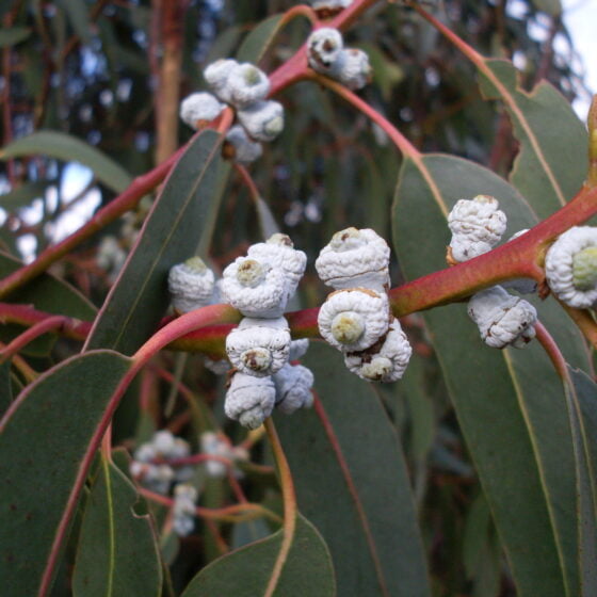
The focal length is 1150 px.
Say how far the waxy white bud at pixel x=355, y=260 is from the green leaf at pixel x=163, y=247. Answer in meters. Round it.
0.06 meters

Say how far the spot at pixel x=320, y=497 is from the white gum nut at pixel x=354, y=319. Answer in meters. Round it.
0.11 meters

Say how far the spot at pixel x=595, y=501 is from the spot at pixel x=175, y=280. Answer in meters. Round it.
0.11 meters

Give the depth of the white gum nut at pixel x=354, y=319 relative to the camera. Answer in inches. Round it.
9 inches

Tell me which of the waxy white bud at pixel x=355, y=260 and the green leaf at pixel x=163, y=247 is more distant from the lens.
the green leaf

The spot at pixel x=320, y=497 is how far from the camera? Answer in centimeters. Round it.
32 centimeters

